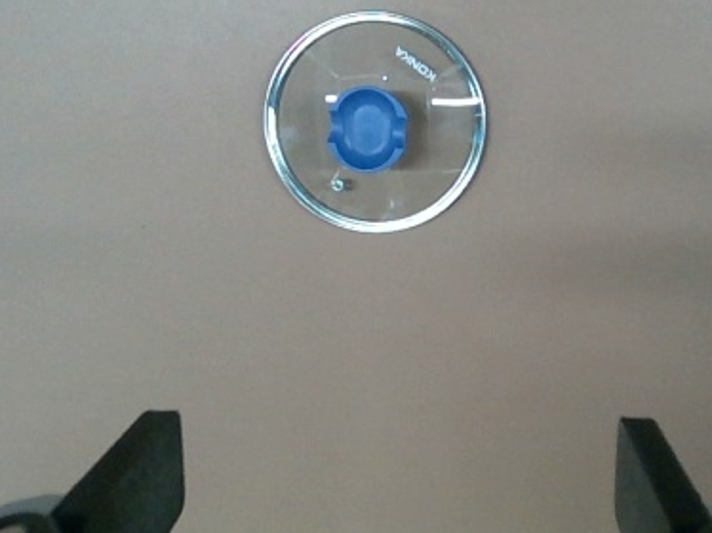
How far laterally do the gripper fingers have to travel to be aligned with the blue knob at pixel column 368, row 139?
left: 1.8 in

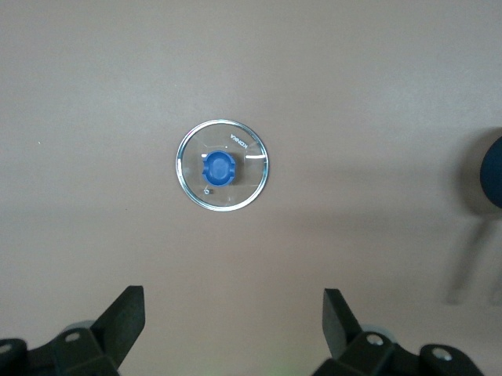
How far laterally do the gripper fingers have to travel to be aligned with the blue knob at pixel column 218, row 172?
left: 2.0 in

